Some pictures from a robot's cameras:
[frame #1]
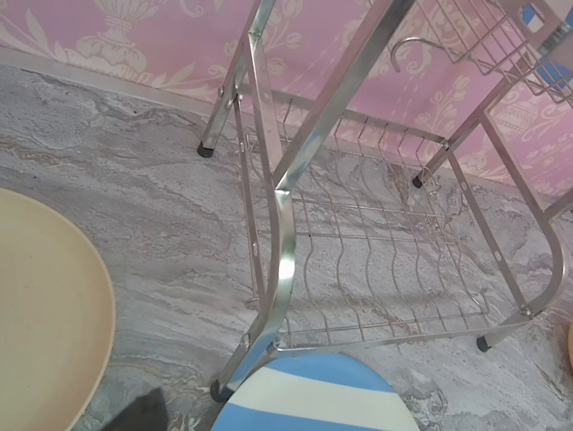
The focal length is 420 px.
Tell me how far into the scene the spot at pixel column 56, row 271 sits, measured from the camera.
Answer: 34.9 cm
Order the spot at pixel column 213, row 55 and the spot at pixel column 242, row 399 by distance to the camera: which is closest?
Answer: The spot at pixel column 242, row 399
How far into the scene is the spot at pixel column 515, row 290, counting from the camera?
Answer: 44.2 cm
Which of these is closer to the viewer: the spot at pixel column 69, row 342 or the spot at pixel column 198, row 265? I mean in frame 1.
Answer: The spot at pixel column 69, row 342
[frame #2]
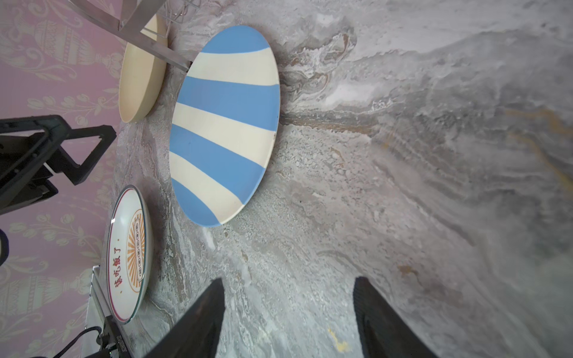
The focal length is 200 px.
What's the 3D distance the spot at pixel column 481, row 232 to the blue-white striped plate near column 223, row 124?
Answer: 21.9 cm
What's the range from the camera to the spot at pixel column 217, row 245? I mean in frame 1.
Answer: 42.6 cm
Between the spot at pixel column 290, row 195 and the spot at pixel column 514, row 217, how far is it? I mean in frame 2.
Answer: 12.1 cm
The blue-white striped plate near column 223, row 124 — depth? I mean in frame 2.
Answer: 22.1 cm
